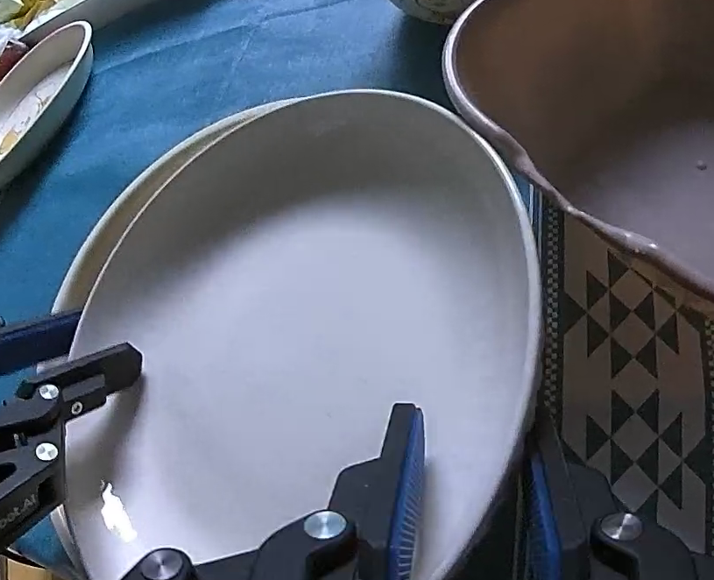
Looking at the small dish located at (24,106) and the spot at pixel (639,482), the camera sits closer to the spot at pixel (639,482).
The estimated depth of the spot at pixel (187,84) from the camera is 0.28 meters.
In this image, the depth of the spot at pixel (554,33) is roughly 0.15 meters.
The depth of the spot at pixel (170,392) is 0.17 meters.
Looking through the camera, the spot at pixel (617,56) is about 0.16 meters away.
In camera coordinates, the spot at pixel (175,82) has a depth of 0.29 meters.
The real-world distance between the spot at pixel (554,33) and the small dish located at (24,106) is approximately 0.44 meters.
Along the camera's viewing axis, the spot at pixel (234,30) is 0.29 meters out.
